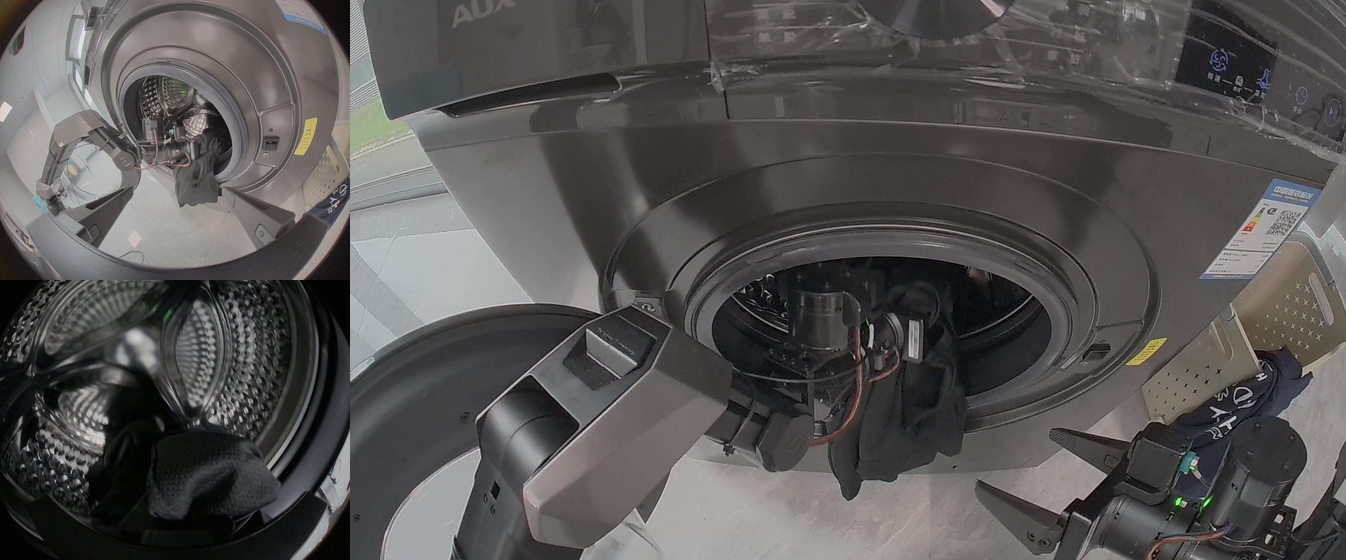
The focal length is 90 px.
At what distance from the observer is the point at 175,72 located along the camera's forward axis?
0.099m

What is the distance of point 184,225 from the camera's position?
1.309ft

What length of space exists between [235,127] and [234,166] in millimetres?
83

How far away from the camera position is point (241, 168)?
0.146 metres

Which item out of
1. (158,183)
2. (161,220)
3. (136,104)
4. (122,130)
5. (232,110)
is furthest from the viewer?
(158,183)

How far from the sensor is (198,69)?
8.7 cm

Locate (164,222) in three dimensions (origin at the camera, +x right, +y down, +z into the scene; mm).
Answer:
(-67, 492, 447)

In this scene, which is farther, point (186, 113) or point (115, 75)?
point (186, 113)

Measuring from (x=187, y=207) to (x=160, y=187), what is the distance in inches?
10.65

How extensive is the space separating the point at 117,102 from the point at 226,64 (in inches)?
10.25

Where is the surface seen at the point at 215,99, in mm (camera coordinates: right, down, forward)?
(46, -46, 98)

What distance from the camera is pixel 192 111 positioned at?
0.470 m

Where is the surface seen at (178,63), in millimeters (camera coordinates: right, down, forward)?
(3, -89, 91)

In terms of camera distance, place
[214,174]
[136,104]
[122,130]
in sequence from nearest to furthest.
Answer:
[214,174]
[136,104]
[122,130]

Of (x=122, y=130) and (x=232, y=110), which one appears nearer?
(x=232, y=110)

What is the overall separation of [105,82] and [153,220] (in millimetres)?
718

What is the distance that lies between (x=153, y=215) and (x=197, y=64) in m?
0.731

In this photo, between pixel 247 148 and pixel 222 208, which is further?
pixel 222 208

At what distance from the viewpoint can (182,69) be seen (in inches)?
3.68

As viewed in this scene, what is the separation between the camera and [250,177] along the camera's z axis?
5.79 inches

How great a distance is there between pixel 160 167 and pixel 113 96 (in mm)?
293

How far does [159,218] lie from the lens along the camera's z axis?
0.477m

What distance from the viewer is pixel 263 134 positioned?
9.4 cm
